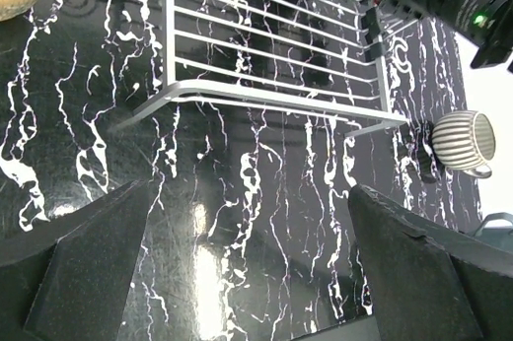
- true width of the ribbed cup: 10.9 cm
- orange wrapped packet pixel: orange wrapped packet not found
